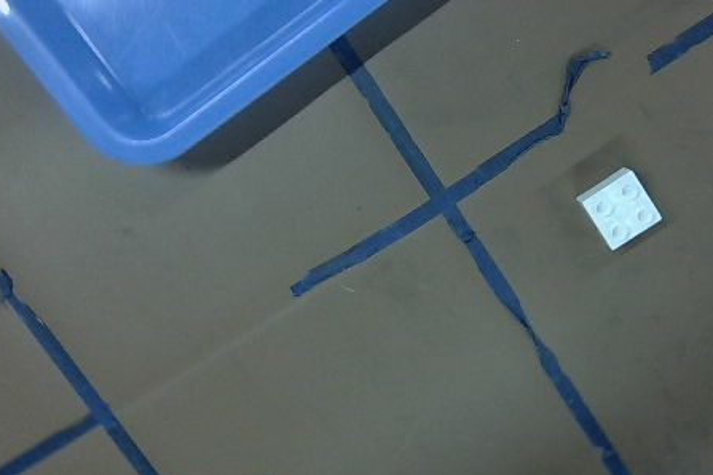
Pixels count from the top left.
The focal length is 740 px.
how wide would u say the white block is
Use a full sentence. Answer: Edge to edge, the white block spans 3.1 centimeters.
